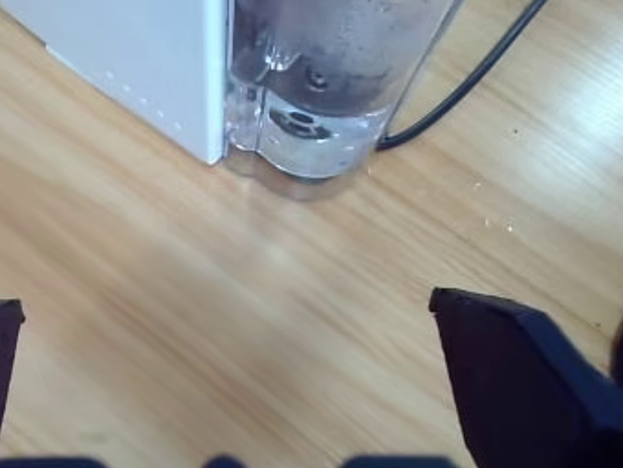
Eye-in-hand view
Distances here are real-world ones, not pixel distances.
- What distance is there between point <578, 166> and point <600, 131>? Tell me briefly.
- I get 29 mm.
- whats closer to the camera point <502, 241> or point <594, 41>
Tell me briefly.
- The closer one is point <502, 241>.
- Which object, point <360, 252> or point <600, 131>, has more distance to the camera? Tell me briefly.
- The more distant is point <600, 131>.
- Measured from the camera, is point <153, 301> farther than point <437, 182>? (Y/N)
- N
- Q: distance between point <502, 241> and point <153, 301>? Tell me briefly.
- 193 mm
- What's the depth to point <578, 166>? Tell me briefly.
- Estimated at 349 mm.
